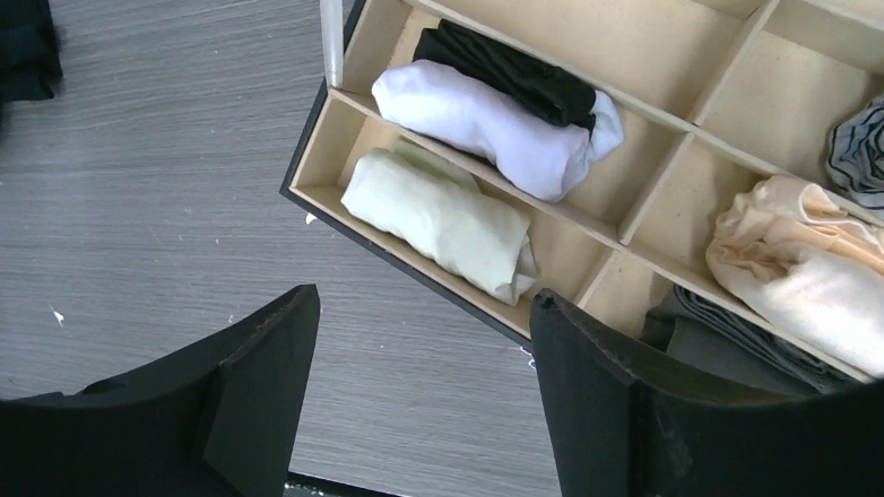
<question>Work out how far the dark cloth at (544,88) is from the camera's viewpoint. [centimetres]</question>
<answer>Roughly 20.1 centimeters.</answer>
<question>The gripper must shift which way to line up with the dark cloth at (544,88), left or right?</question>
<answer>Easy: right.</answer>
